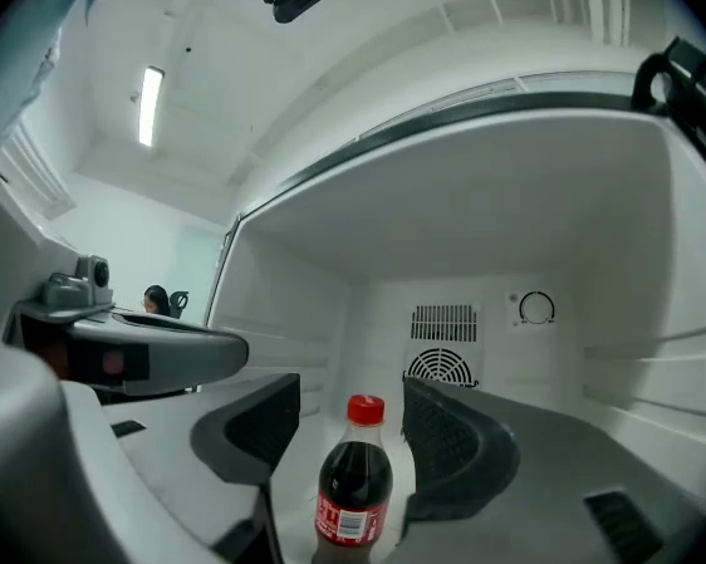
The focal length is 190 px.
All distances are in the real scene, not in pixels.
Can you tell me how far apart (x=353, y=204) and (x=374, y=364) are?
24.1 centimetres

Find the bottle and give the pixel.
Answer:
(353, 499)

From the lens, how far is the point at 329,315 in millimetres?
312

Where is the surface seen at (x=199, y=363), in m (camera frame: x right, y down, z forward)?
(-0.085, 0.045, 0.083)

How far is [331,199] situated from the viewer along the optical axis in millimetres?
143

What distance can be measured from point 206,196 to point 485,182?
13.967 feet

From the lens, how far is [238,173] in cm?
291.1

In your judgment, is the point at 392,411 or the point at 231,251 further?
the point at 392,411

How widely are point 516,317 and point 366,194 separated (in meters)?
0.23

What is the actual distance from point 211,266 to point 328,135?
287.8cm

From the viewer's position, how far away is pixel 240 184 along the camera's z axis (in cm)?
318.4

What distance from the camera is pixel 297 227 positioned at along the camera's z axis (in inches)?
7.42

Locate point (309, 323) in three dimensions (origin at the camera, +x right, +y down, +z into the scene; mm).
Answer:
(-66, 63, 279)

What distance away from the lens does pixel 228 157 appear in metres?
2.51

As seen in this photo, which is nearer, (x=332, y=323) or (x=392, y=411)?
(x=392, y=411)

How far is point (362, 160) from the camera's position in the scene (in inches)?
4.29

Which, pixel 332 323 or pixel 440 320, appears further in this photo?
pixel 332 323

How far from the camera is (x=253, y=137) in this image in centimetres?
218.9
